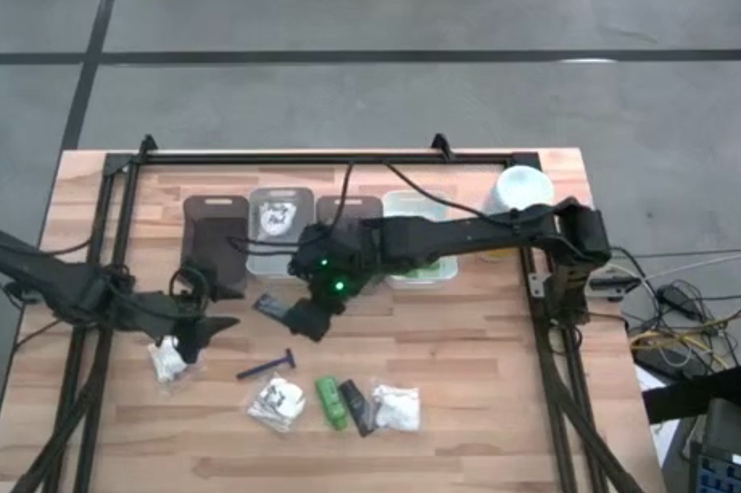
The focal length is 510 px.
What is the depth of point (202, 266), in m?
0.800
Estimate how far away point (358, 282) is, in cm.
76.6
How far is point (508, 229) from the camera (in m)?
0.667
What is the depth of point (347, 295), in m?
0.782
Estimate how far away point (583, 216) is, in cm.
69.1
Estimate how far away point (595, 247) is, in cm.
67.1
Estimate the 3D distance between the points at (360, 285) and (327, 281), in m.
0.050
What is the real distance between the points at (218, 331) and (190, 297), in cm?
8.4
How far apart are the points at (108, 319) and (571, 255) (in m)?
0.640
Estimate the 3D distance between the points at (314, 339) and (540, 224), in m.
0.342
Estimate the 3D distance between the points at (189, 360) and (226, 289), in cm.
13.0
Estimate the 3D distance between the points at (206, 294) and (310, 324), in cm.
19.5
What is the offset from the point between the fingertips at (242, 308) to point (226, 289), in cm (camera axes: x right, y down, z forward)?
-2.3, -3.7, -2.9
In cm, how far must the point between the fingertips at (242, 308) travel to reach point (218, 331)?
5.6
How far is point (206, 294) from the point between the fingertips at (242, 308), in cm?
8.6
